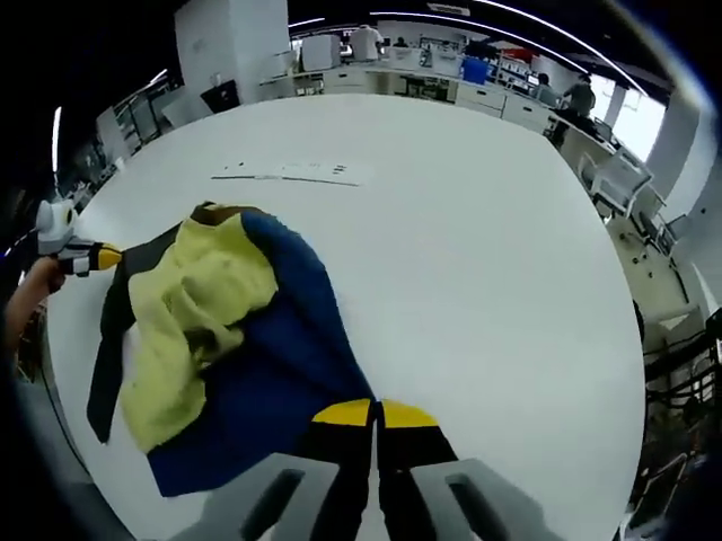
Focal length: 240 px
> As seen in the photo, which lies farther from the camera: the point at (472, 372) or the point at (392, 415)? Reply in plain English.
It's the point at (472, 372).
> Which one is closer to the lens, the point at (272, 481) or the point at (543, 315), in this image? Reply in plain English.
The nearer one is the point at (272, 481).
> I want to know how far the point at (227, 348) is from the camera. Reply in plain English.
It's 0.141m away.
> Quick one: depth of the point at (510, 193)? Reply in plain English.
Around 0.290m.
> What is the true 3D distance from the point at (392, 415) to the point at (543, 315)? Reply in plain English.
It's about 0.185m.
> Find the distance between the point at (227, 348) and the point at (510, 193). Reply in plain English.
Just about 0.388m.
